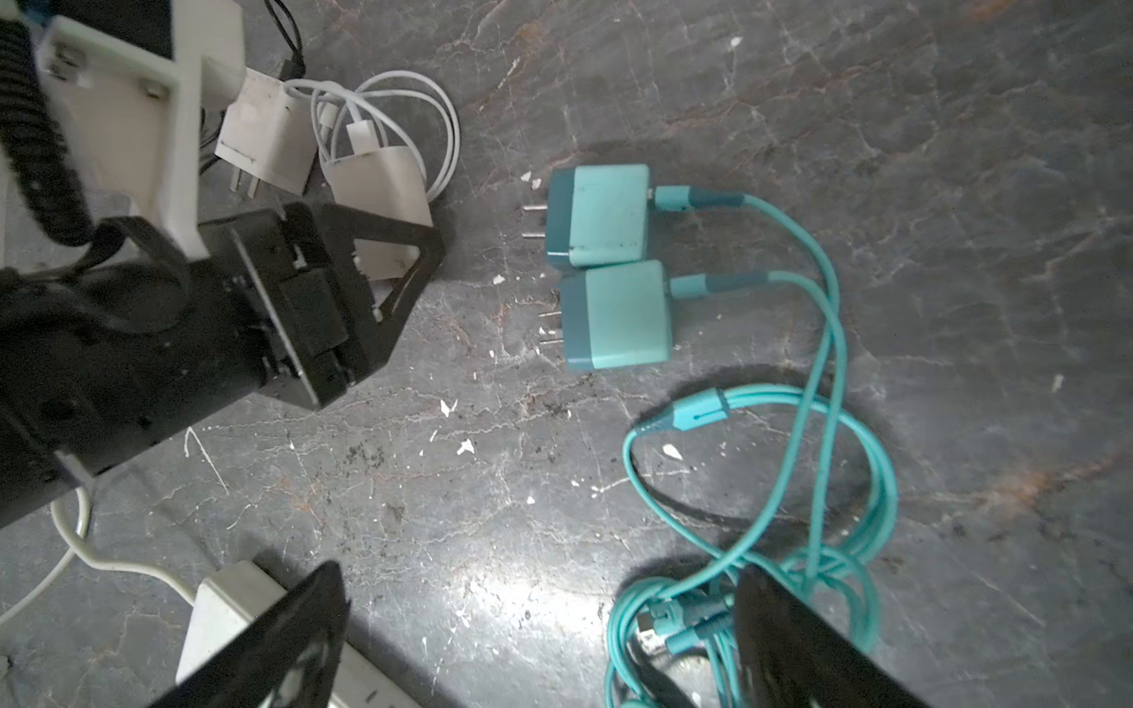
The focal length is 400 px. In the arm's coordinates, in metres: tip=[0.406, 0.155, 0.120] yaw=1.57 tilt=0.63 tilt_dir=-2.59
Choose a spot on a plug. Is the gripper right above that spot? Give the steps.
Plug: pixel (379, 190)
Spot straight below the gripper: (616, 474)
Offset right in the picture ≈ -0.110 m
Offset up in the picture ≈ 0.135 m
Picture right, in the arm's axes = (cos(yaw), sin(yaw)) = (cos(1.57), sin(1.57)) = (0.001, 1.000)
Picture up, in the arm's axes = (-sin(yaw), cos(yaw)) = (-1.000, 0.001)
Move = offset right × picture right + offset up × picture up = -0.110 × (0.001, 1.000) + 0.135 × (-1.000, 0.001) = (-0.135, -0.110) m
Goal = tip + move = (0.406, 0.155) + (-0.135, -0.110) = (0.271, 0.045) m
Distance to move = √((-0.135)² + (-0.110)²) = 0.174 m
Lined up (within 0.02 m)? 0.174 ≥ 0.02, so no
